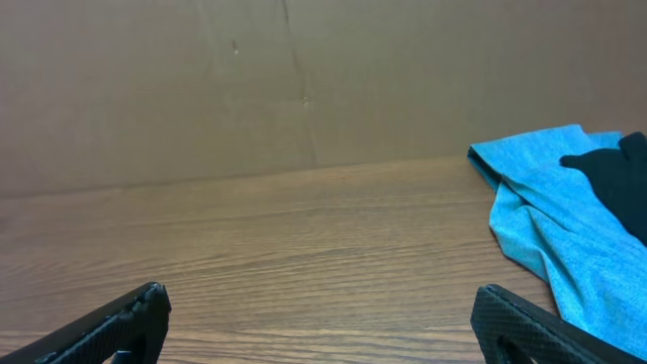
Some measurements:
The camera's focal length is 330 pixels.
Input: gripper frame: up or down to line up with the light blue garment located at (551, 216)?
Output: You'd move down.
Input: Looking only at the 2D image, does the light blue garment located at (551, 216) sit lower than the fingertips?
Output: No.
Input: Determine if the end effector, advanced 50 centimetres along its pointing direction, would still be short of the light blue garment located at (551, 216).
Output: No.
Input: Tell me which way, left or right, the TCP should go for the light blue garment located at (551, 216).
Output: Hmm, right.
